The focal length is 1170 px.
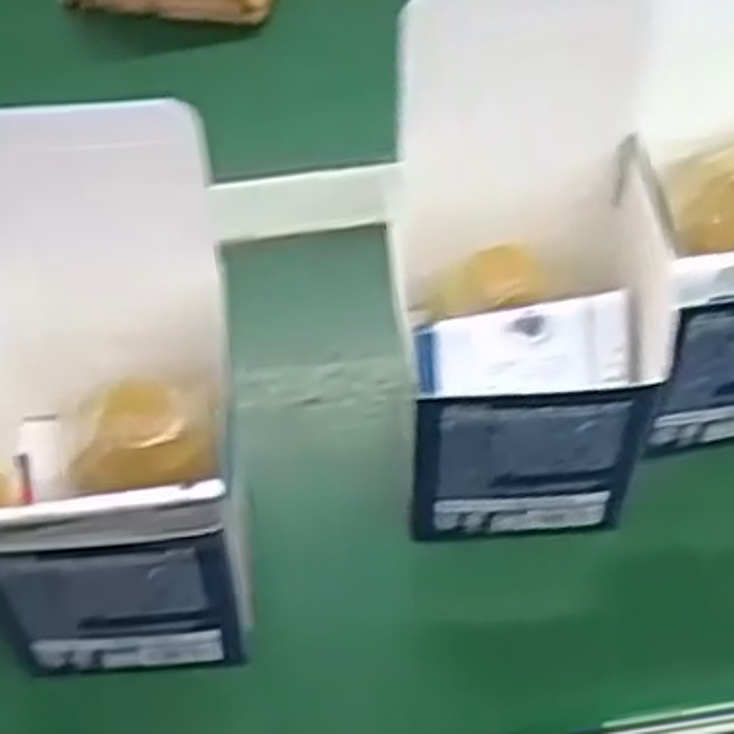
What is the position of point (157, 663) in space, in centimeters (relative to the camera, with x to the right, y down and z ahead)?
(-7.4, 10.4, 40.7)

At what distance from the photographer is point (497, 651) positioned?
47.5cm

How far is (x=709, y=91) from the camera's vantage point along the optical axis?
41.8 cm

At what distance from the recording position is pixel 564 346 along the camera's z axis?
0.404 metres

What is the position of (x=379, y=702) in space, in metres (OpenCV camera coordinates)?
(0.005, 0.134, 0.467)

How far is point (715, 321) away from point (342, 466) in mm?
155

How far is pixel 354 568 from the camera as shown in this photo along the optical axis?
470 millimetres

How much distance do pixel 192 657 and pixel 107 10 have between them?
1.299 ft

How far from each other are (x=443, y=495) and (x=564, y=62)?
15.5cm

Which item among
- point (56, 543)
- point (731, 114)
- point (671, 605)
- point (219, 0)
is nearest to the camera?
point (56, 543)

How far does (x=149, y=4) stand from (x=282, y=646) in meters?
0.374

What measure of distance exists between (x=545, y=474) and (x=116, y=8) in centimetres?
39.0

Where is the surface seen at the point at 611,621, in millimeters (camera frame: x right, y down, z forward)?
(100, 104, 479)

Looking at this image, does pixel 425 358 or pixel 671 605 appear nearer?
pixel 425 358

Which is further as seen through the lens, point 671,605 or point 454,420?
point 671,605

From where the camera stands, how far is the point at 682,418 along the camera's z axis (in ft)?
1.497

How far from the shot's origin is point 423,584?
1.553ft

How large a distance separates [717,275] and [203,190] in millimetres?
175

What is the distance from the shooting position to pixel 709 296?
15.75 inches

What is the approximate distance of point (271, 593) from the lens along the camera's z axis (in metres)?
0.463

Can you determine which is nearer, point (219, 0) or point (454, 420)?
point (454, 420)

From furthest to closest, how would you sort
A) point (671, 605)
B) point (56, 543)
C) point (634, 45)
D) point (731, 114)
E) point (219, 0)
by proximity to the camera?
point (219, 0) → point (671, 605) → point (731, 114) → point (634, 45) → point (56, 543)

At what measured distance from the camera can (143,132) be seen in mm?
331
